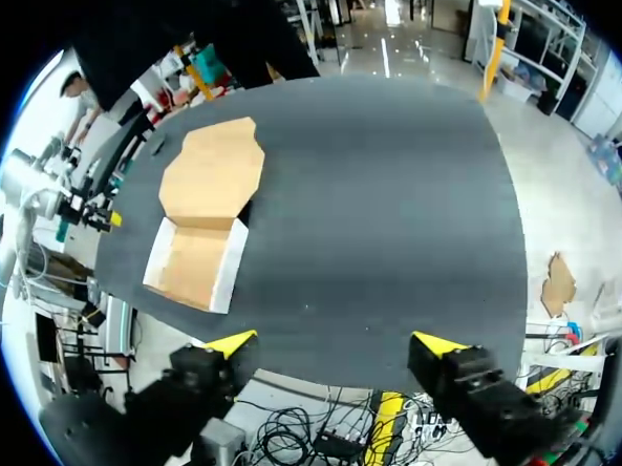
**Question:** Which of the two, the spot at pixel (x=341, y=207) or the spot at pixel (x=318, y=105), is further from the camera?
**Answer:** the spot at pixel (x=318, y=105)

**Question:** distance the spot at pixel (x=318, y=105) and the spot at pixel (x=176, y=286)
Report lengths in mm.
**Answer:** 497mm

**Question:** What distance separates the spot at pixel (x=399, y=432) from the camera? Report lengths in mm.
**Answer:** 644mm

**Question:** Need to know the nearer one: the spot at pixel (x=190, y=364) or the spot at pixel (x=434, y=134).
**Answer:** the spot at pixel (x=190, y=364)

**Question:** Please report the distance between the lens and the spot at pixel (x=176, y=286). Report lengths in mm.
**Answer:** 356mm

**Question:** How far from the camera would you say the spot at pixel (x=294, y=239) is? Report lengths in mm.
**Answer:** 335mm

